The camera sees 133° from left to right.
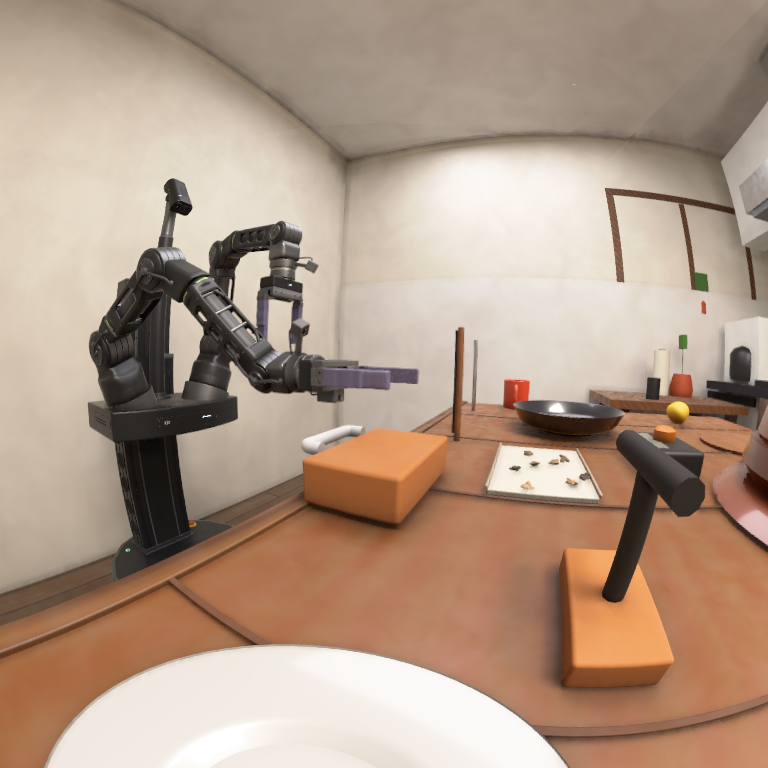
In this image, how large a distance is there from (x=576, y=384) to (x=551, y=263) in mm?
937

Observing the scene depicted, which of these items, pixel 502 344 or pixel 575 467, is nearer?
pixel 575 467

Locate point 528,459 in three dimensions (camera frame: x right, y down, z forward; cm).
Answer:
(22.6, 11.8, 47.7)

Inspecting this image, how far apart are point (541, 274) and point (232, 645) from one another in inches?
104.69

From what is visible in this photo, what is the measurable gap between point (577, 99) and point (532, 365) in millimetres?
2153

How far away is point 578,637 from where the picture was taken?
0.378 feet

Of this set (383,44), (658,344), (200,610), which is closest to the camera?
(200,610)

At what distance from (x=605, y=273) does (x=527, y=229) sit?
0.702 meters

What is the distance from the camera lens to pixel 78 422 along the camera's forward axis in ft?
3.314

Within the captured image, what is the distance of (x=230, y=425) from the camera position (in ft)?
6.213

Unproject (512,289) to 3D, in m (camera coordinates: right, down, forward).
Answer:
(0.980, -0.721, 2.333)

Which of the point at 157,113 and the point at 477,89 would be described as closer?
the point at 157,113

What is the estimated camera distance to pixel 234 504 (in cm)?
190.9

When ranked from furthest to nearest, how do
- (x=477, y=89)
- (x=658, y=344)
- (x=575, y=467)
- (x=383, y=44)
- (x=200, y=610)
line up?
1. (x=658, y=344)
2. (x=477, y=89)
3. (x=383, y=44)
4. (x=575, y=467)
5. (x=200, y=610)

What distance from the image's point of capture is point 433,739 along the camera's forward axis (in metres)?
0.076

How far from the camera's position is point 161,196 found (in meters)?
1.260

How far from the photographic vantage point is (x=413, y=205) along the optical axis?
8.574ft

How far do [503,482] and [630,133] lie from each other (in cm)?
320.8

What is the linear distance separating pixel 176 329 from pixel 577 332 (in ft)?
8.572

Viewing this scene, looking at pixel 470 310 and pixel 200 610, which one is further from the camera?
pixel 470 310

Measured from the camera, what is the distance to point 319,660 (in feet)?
0.398

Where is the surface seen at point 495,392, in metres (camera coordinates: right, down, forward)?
(0.855, 0.065, 2.447)

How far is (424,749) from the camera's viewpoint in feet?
0.234
